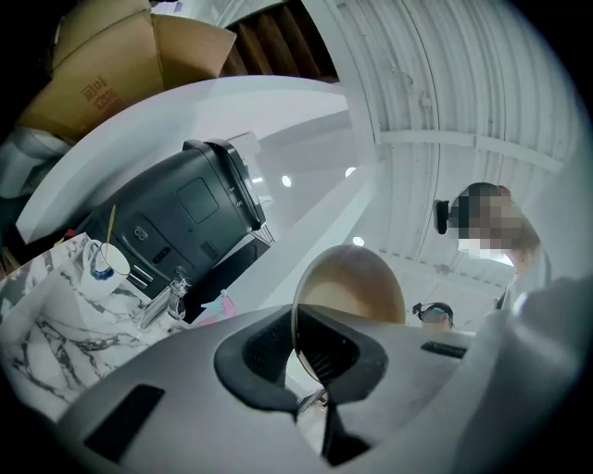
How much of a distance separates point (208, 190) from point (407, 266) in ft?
9.417

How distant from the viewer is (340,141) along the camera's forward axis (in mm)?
2484

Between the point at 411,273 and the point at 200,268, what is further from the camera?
the point at 411,273

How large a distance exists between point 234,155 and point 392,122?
1669mm

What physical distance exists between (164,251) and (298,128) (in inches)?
138.50

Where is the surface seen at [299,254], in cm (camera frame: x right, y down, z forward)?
(2.5, 8.0, 65.9)

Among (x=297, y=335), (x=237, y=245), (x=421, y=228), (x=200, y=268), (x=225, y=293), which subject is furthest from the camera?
(x=421, y=228)

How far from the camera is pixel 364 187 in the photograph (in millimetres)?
1017

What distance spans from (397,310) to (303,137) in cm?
365.5

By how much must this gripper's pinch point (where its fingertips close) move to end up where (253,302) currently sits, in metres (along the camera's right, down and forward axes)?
(-0.175, 0.212, 0.419)

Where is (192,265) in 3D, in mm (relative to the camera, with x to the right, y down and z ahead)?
(-454, 125, 538)

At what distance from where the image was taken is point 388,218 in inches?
73.35

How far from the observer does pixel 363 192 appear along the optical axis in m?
1.015

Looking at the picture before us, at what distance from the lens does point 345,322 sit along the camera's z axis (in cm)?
7.4

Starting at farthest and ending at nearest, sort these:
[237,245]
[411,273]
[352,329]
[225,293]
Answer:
[411,273], [237,245], [225,293], [352,329]

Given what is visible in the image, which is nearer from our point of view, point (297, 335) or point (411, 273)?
point (297, 335)

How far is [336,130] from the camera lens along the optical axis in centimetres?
239.3

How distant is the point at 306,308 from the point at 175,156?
26.62 inches

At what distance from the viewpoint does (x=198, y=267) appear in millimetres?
568

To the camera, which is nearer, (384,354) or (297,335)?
(384,354)

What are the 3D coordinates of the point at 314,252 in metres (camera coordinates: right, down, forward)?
(0.099, 0.074, 0.683)

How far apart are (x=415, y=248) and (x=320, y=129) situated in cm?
293.6

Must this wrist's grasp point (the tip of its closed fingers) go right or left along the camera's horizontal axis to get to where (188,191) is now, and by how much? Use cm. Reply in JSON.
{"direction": "left", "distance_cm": 40.7}

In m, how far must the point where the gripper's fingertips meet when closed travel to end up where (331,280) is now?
0.041

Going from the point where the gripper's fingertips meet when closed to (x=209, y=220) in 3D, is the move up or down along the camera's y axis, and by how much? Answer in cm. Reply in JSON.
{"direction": "up", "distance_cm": 12.4}

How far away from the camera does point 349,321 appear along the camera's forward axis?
74mm

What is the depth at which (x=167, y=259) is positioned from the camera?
1.440 feet
